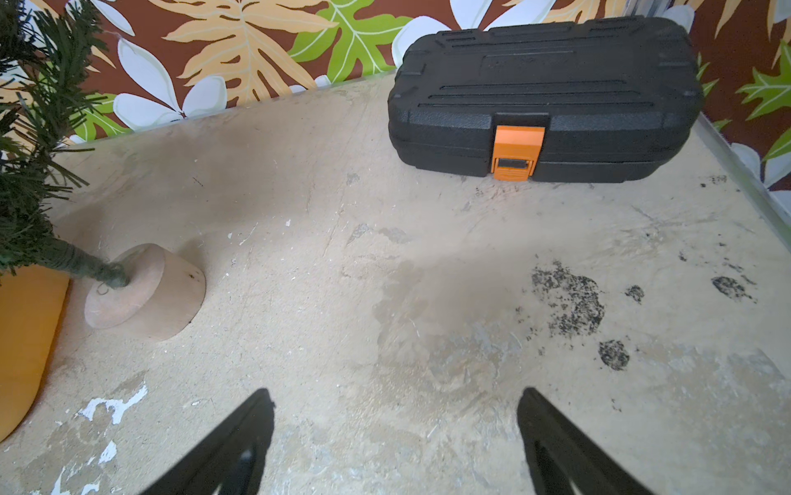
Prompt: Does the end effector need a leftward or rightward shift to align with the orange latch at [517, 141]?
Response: right

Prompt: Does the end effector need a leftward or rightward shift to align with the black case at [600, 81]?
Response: right

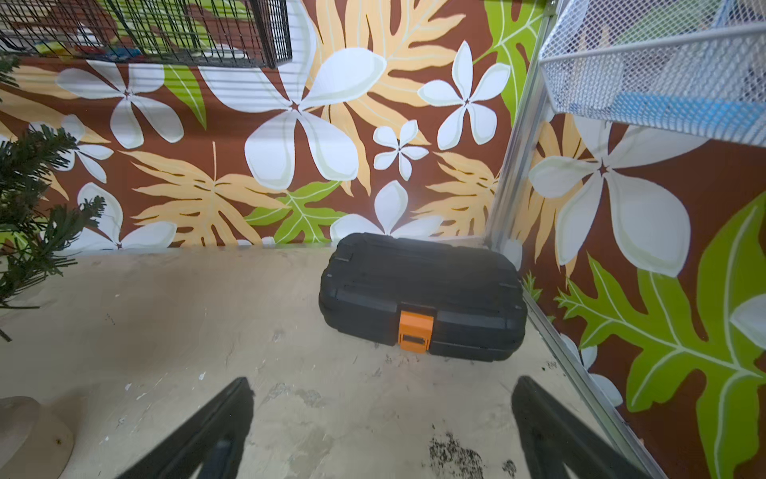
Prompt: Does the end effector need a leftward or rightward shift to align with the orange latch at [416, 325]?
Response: right

